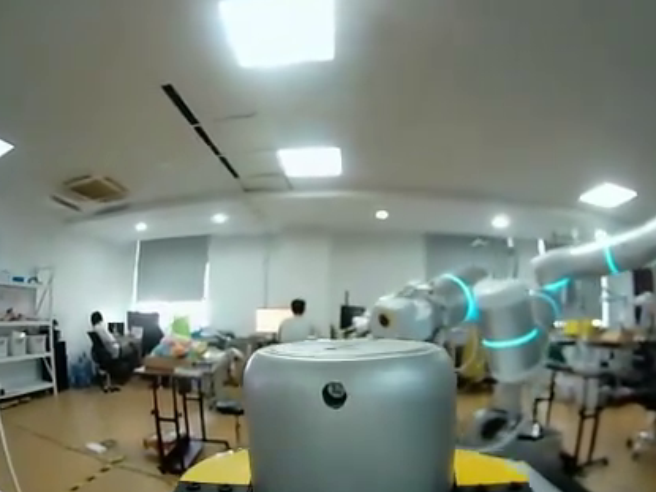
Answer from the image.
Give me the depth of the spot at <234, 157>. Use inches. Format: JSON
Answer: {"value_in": 127.3}
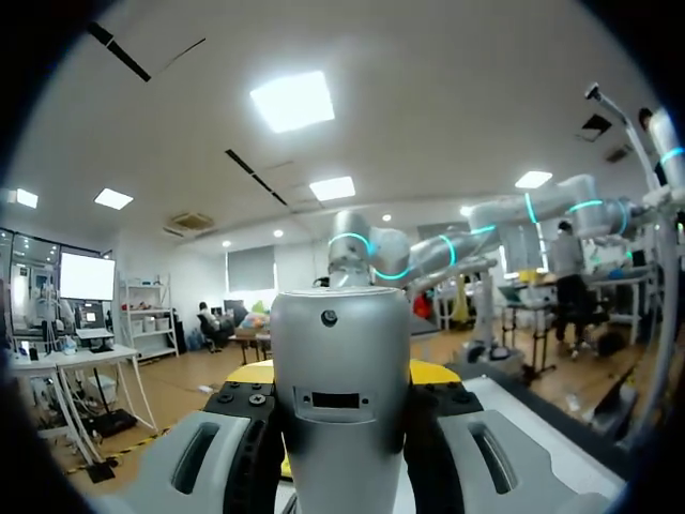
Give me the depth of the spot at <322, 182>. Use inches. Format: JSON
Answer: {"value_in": 119.2}
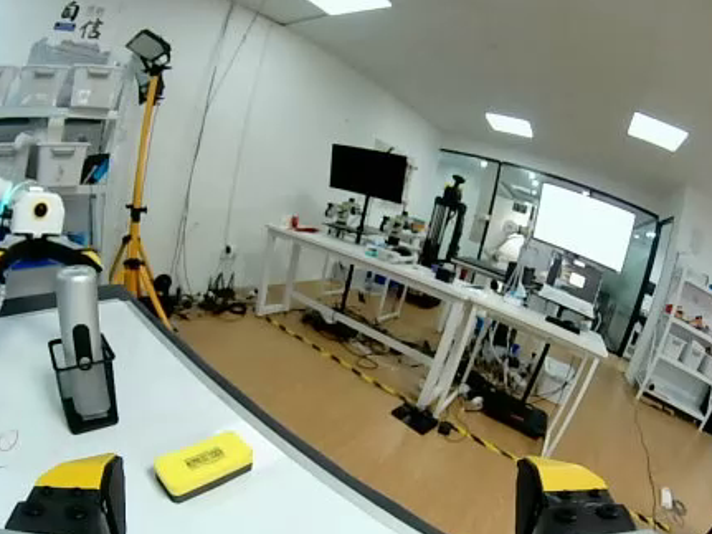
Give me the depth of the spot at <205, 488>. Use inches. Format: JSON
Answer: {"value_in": 10.8}
